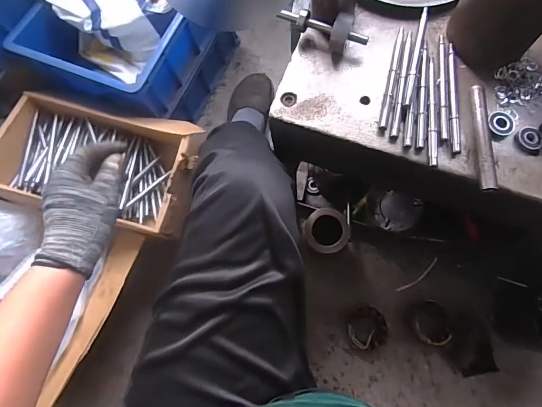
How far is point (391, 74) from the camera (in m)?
0.507
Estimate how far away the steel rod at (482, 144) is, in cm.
47.1
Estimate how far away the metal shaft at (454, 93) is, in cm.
49.7
